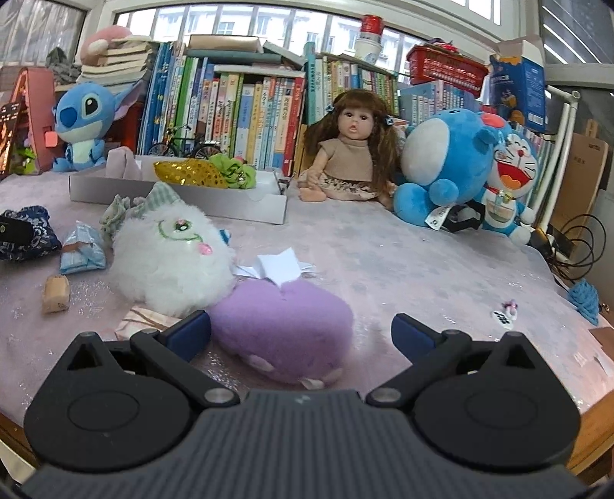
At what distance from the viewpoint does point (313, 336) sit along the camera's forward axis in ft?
0.435

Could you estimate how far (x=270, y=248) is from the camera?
28.0 centimetres

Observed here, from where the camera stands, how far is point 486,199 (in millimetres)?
496

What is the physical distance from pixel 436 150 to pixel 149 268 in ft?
1.423

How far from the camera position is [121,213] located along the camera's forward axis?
0.204m

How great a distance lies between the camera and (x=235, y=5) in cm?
65.9

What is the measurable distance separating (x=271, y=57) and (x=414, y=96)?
1.097ft

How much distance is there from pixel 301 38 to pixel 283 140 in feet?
1.442

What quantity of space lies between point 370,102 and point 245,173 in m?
0.263

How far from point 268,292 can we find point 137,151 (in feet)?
1.950

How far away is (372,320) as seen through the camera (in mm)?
200

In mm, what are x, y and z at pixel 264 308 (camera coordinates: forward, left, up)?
(140, 20, -31)

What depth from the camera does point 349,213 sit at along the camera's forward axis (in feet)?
1.468

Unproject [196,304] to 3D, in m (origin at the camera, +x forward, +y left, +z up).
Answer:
(0.146, 0.058, -0.032)

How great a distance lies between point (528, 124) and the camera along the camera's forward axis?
1.745ft

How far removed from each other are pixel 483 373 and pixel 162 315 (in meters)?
0.152

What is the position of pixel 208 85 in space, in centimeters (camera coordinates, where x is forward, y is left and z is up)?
(54.2, 21.3, 35.8)

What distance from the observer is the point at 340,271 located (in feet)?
0.859

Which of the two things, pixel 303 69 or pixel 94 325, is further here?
pixel 303 69

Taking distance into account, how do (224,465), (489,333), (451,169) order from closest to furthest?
(224,465), (489,333), (451,169)

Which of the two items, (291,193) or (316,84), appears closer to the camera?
(291,193)

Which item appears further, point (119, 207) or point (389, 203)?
point (389, 203)

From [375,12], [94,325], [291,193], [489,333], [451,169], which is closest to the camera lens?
[94,325]
